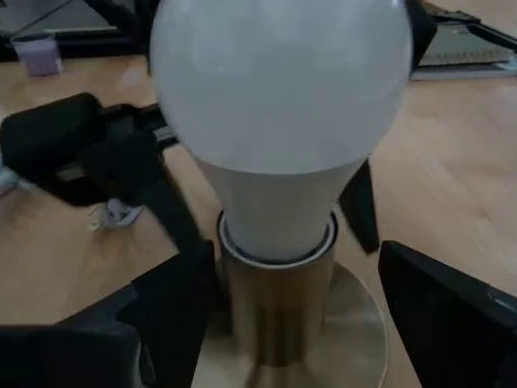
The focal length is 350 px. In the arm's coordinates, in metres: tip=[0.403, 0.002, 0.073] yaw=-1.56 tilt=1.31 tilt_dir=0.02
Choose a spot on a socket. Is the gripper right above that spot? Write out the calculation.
Socket: at (277, 296)
Where the gripper would land: (297, 263)
Error right in the image ≈ -0.006 m
Error up in the image ≈ -0.001 m
Image right, in the arm's axes = (cos(yaw), sin(yaw)) = (cos(-1.56), sin(-1.56)) = (0.011, -1.000)
Image up, in the arm's axes = (-sin(yaw), cos(yaw)) = (1.000, 0.011)
Move = error right × image right + error up × image up = -0.006 × (0.011, -1.000) + (-0.001) × (1.000, 0.011) = (-0.001, 0.006) m
New position = tip + move = (0.403, 0.002) + (-0.001, 0.006) = (0.402, 0.008) m
Distance to move = √((-0.001)² + 0.006²) = 0.006 m
Lined up (within 0.02 m)? 0.006 < 0.02, so yes
